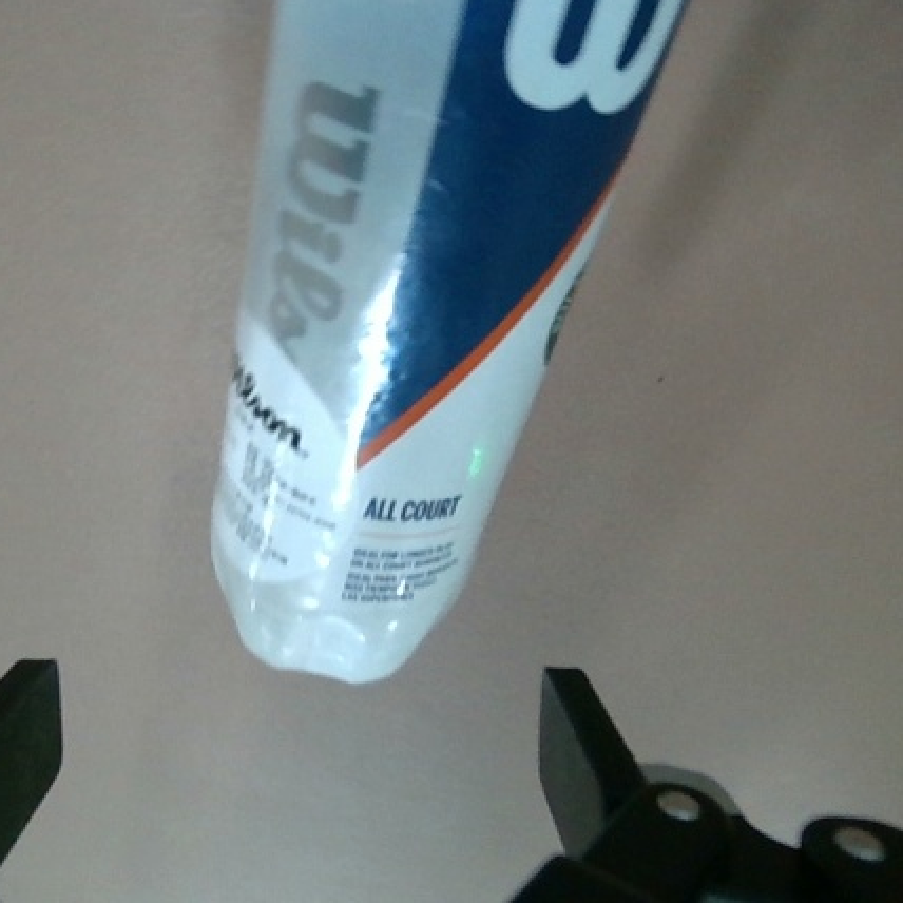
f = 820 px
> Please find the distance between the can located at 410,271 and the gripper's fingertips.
91 millimetres
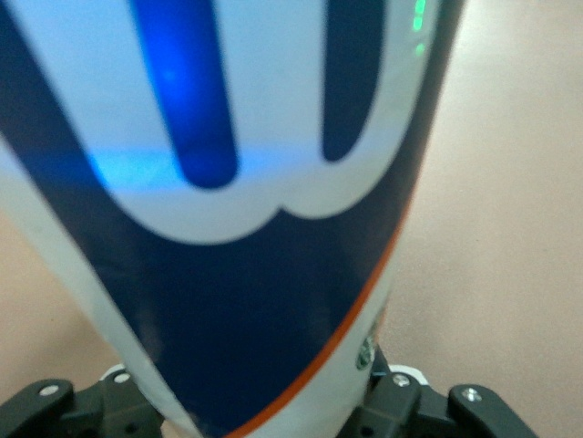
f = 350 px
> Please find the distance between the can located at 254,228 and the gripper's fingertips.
125 millimetres
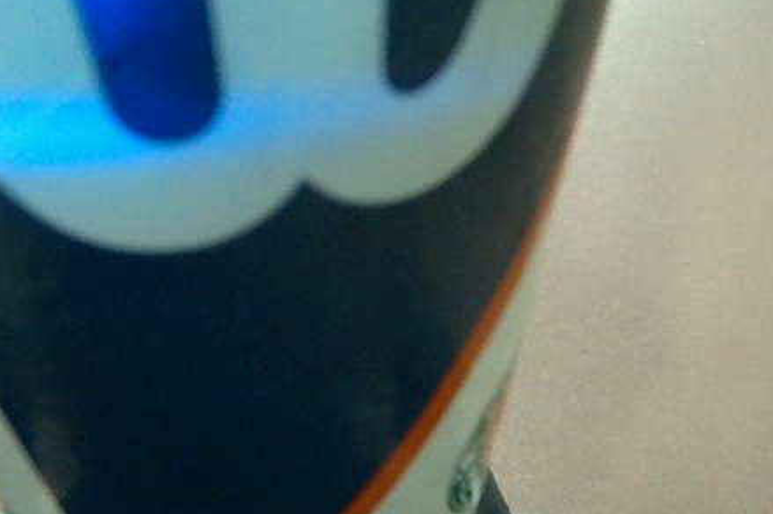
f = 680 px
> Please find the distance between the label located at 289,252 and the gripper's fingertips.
126 millimetres
